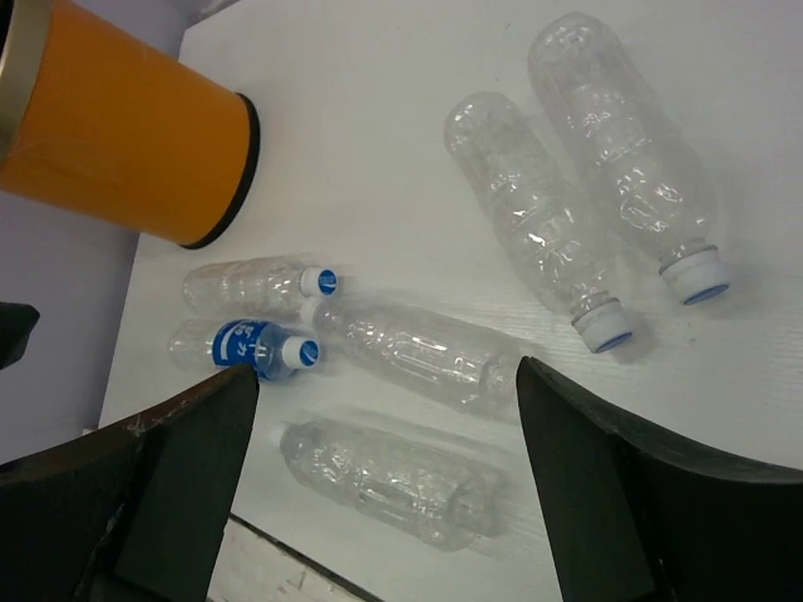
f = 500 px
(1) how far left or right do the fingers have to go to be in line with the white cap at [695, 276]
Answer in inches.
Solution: right 6.7
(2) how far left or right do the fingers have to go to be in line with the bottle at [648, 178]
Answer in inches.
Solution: right 6.0
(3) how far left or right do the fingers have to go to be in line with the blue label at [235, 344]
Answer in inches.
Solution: left 6.3
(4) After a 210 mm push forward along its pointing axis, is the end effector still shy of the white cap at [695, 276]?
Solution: No.
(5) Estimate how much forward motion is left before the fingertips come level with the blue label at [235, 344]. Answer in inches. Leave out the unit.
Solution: 8.0
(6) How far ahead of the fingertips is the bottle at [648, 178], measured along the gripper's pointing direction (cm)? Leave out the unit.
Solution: 16.7
